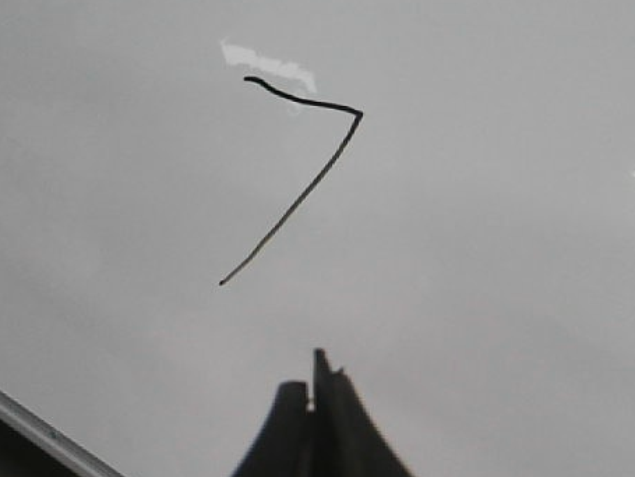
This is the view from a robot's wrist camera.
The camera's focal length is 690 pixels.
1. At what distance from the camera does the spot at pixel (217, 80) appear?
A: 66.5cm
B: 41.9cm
B
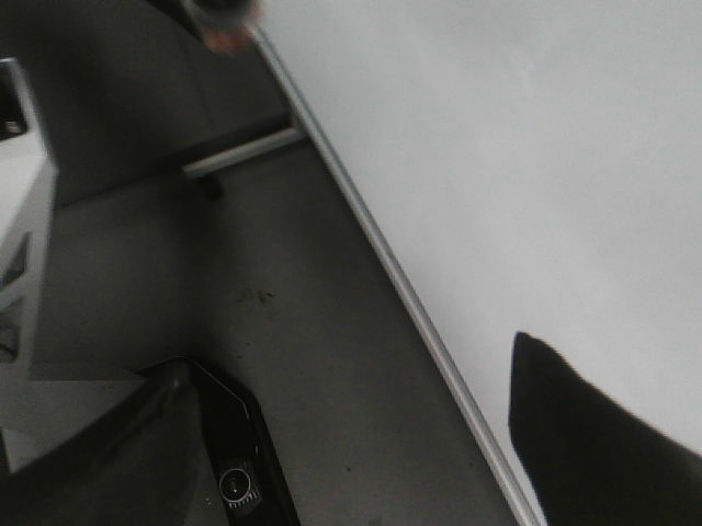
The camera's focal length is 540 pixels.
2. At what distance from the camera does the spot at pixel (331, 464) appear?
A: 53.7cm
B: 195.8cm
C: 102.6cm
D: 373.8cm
C
